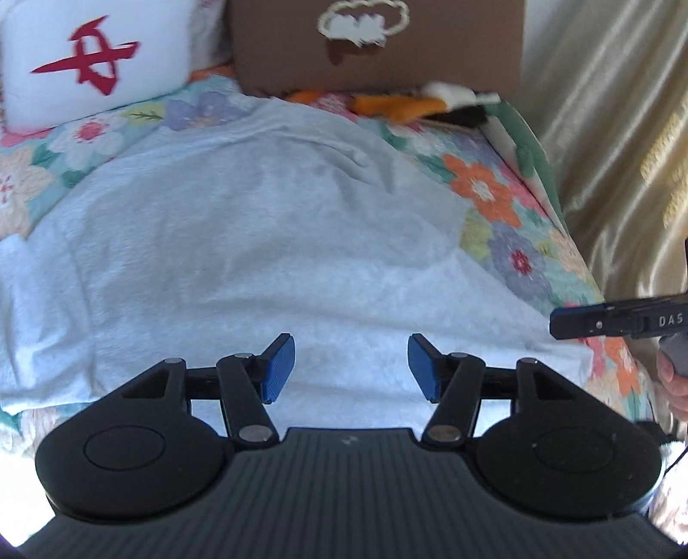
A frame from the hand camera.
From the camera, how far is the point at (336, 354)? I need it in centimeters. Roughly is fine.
I'd say 30 centimeters.

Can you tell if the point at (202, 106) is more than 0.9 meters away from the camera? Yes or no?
no

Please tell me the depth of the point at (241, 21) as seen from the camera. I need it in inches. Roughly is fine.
Estimated at 15 inches.

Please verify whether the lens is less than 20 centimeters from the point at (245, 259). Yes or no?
no

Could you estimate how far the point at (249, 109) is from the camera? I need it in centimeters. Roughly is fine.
Depth: 42 centimeters.

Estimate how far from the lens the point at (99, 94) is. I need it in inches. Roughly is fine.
Somewhere near 12 inches.

